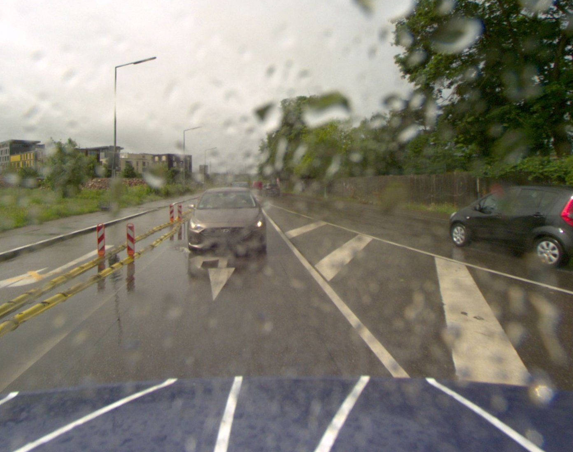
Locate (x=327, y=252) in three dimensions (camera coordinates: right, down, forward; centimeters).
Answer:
(88, 60, 911)

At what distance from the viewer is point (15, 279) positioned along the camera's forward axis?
6.51 m

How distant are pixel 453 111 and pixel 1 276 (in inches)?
1161

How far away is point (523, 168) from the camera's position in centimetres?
1560

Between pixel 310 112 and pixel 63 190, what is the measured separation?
103 ft

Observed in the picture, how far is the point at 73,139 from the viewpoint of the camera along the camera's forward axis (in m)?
28.5

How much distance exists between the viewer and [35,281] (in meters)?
6.31

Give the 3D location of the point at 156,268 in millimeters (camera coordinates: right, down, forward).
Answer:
(-2655, 860, 7394)

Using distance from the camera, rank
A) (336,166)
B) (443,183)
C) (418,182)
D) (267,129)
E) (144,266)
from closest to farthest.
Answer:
(144,266), (443,183), (418,182), (336,166), (267,129)

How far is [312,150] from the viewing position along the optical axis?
124 ft

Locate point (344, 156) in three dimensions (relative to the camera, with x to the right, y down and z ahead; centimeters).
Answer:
(573, -732, 3963)

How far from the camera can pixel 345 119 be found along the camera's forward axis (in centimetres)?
4143

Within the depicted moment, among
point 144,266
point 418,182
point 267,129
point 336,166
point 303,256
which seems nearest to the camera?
point 144,266

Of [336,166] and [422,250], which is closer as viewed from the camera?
[422,250]

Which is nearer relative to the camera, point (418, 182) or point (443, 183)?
point (443, 183)

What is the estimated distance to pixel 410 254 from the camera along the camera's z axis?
30.6 ft

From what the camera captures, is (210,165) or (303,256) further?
(210,165)

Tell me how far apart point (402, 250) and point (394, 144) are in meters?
72.3

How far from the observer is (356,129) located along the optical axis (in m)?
39.4

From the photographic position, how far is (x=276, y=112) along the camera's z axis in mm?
59578

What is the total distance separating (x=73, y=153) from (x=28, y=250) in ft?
79.7

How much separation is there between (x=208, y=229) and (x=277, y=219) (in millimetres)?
9018

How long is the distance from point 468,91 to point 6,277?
3185 cm
